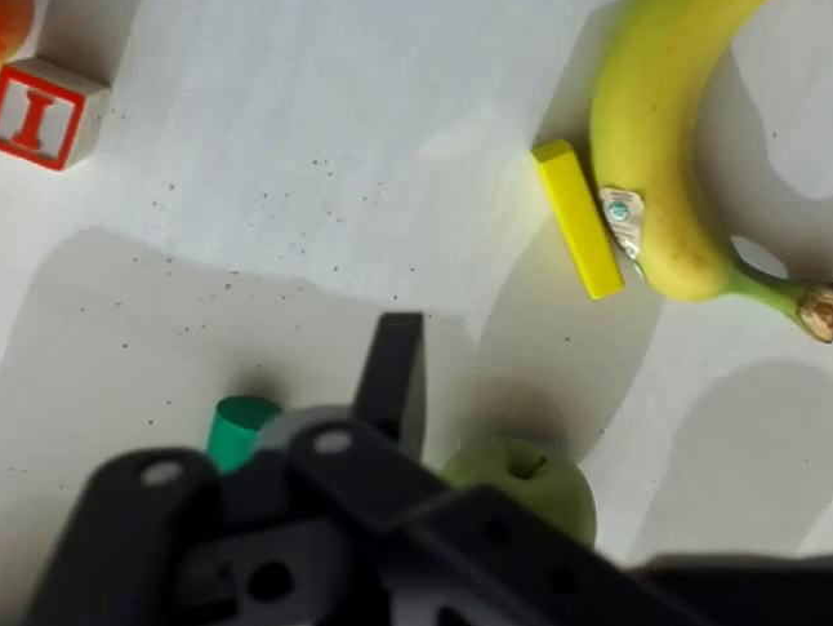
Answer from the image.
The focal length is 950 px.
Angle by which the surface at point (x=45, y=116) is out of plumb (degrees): 89 degrees
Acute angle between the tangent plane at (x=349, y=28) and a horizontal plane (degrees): 0 degrees
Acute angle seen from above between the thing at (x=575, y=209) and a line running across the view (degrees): 65 degrees
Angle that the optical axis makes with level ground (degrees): 70 degrees
